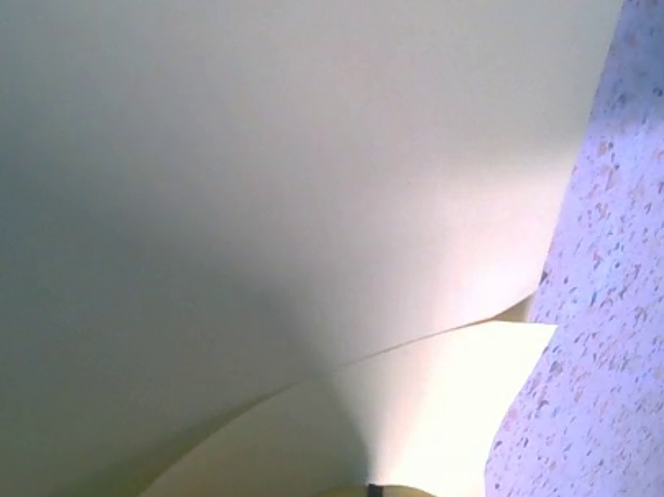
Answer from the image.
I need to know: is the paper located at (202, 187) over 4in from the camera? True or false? false
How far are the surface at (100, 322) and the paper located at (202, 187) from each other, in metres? Estimated: 0.014m.
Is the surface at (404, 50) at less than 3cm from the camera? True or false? false
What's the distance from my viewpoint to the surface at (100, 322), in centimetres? Roughly 5.3cm from the viewpoint.
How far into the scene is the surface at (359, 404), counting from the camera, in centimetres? 8.2cm or so.
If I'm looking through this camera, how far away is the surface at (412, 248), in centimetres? 7.8cm, roughly.
